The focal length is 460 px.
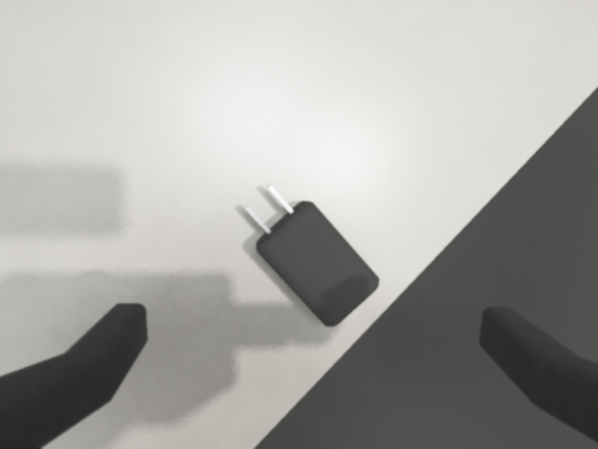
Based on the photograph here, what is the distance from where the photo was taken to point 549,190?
22.5cm

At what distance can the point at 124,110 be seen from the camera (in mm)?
191

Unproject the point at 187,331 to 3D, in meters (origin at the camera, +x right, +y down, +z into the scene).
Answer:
(-0.051, 0.049, 0.205)

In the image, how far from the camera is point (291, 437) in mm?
219

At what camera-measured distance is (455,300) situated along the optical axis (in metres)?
0.224

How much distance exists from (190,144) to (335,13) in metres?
0.086

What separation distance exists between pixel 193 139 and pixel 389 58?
9.4 centimetres

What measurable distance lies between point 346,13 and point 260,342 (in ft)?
0.500

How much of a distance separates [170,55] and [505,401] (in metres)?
0.229

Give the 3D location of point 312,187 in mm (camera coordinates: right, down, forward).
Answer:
(6, -17, 207)

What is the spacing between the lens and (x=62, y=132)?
0.618 ft

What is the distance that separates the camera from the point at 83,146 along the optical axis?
0.624 feet

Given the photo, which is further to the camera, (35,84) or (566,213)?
(566,213)

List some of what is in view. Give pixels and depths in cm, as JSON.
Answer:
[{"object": "plug", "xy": [316, 262], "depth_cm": 18.7}]

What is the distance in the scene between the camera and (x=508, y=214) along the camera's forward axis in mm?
223

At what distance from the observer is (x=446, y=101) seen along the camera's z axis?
0.212 m
